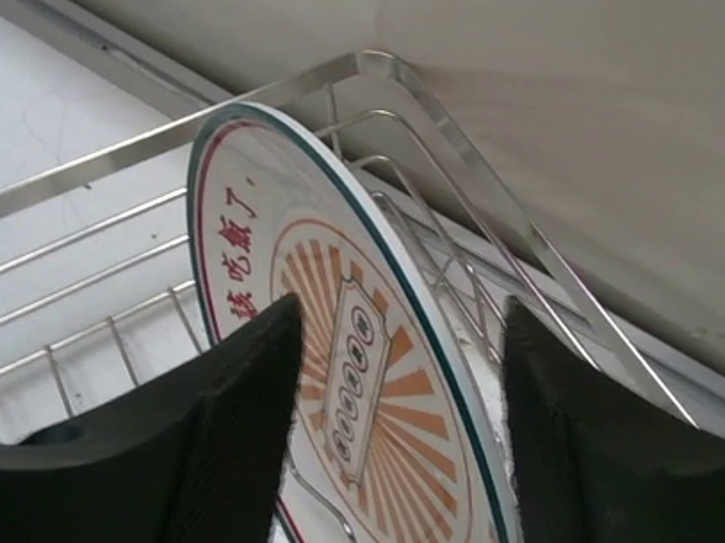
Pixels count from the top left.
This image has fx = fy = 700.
Input: Give me the range from the camera to the point at [79, 95]. Give it in cm.
Output: 42.1
Input: Distance from the plate at [358, 403] to the point at [663, 299], in cm?
Output: 17.2
